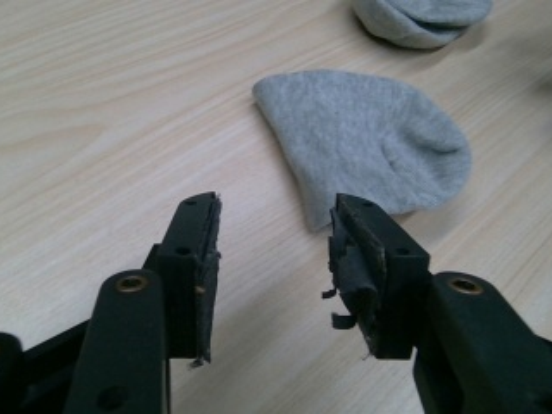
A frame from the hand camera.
Input: Does the surface at (364, 228) lie beyond 15cm of the camera?
Output: No
Input: Does the surface at (406, 282) lie beyond 10cm of the camera?
Output: No
Input: Does the surface at (26, 249) lie beyond 9cm of the camera?
Output: Yes
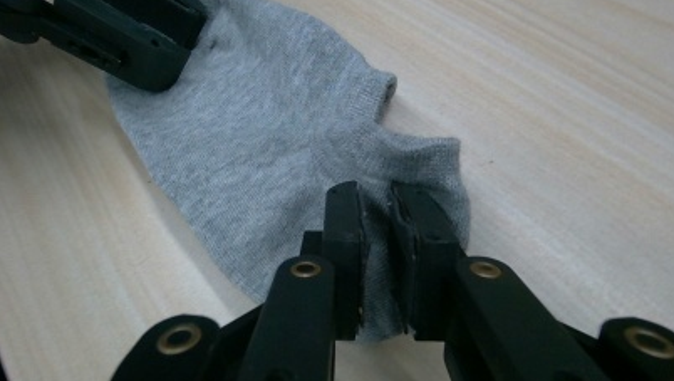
Input: Does the surface at (109, 227) lie beyond 8cm of the camera?
Output: Yes
Input: Does the surface at (490, 289) lie beyond 20cm of the camera?
Output: No
Input: Does the surface at (666, 254) lie beyond 5cm of the camera?
Output: Yes
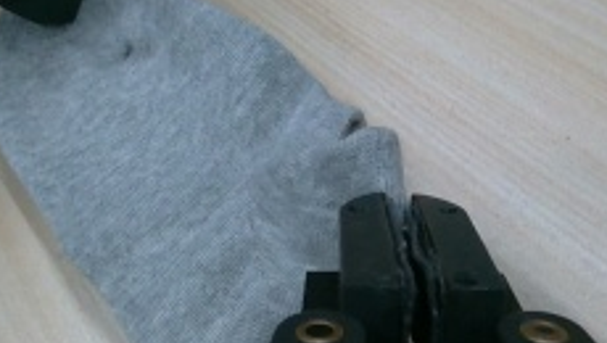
Input: Does the surface at (46, 217) lie beyond 8cm of the camera?
Output: Yes
Input: Does the surface at (178, 146) lie beyond 8cm of the camera?
Output: Yes
Input: Does the surface at (489, 46) lie beyond 24cm of the camera?
Output: No
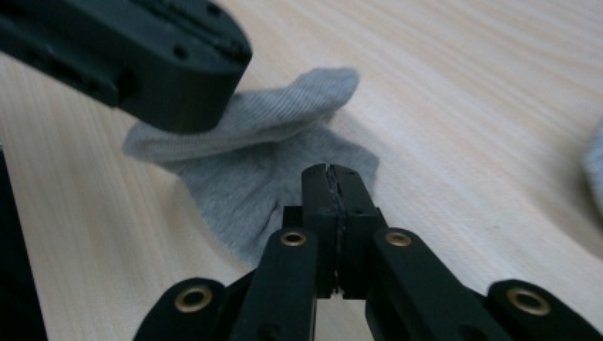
Input: Does the surface at (457, 148) lie beyond 8.8cm of the camera?
Output: Yes
Input: Does the surface at (363, 84) lie beyond 10cm of the camera?
Output: Yes
Input: Does the surface at (78, 169) lie beyond 39cm of the camera?
Output: No
